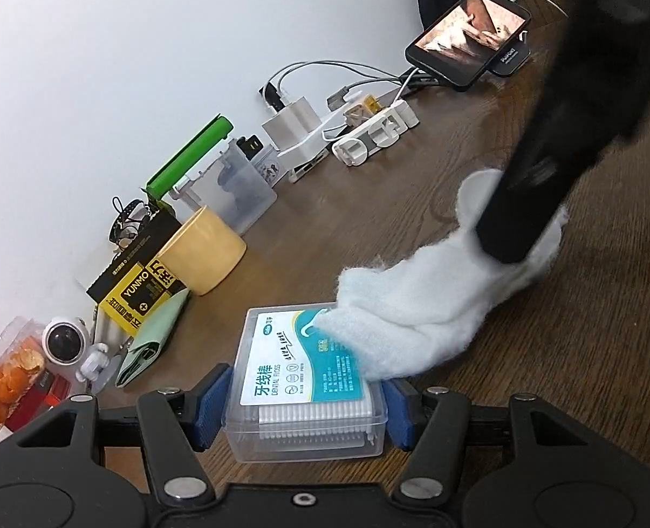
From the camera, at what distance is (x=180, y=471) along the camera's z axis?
0.207 ft

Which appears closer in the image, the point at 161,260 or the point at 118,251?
the point at 161,260

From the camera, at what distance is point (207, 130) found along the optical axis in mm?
561

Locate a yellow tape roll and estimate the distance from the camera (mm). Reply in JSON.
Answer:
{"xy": [202, 258], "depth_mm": 470}

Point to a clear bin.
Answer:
(239,191)

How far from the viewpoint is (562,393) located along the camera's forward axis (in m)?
0.109

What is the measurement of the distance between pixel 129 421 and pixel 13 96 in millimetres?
775

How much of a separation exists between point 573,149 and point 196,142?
0.555m

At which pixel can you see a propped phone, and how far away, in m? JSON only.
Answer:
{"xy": [469, 37], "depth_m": 0.340}

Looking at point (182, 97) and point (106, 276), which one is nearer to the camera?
point (106, 276)

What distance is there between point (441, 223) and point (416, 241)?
0.020 m

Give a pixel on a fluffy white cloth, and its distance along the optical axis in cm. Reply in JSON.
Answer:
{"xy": [433, 307], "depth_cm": 13.9}

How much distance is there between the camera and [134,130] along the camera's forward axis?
0.660 meters

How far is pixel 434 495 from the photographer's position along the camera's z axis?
0.058m

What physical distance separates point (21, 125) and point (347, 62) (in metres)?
0.719

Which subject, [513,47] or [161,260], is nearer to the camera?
[513,47]

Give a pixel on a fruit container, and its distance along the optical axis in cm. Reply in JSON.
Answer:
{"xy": [0, 382], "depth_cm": 44.3}

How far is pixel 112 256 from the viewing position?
64.9 centimetres

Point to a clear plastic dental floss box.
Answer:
(309, 382)

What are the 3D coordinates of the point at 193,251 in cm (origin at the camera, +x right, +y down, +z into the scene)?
(-15.7, -1.5, 46.5)

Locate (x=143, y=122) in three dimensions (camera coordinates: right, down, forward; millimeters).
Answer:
(-337, -269, 667)

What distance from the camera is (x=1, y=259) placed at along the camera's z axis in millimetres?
547

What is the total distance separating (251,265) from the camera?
1.477ft
